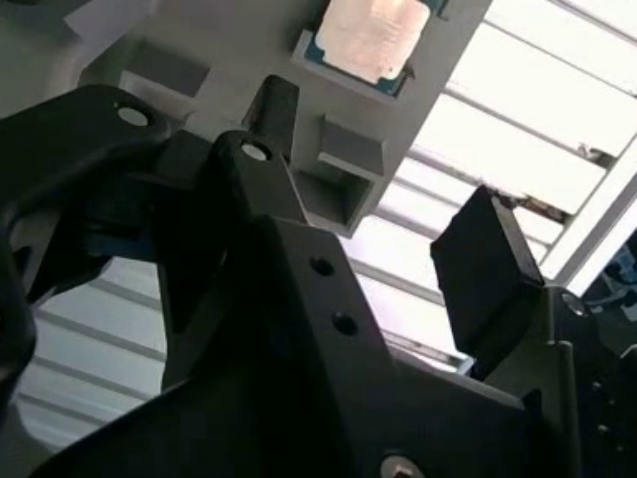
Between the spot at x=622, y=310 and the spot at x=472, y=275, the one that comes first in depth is the spot at x=472, y=275.
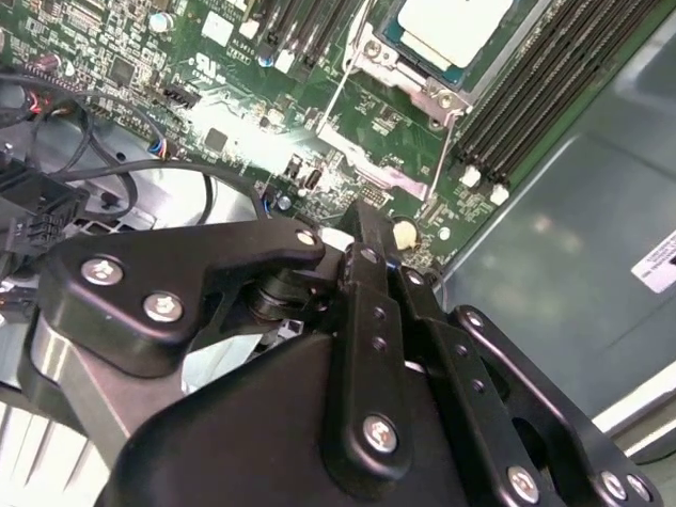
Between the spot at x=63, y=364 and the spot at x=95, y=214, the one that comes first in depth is the spot at x=63, y=364.
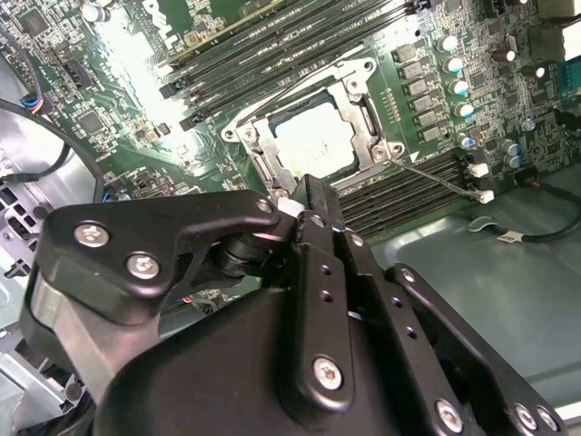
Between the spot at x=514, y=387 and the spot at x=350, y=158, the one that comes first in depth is the spot at x=514, y=387.
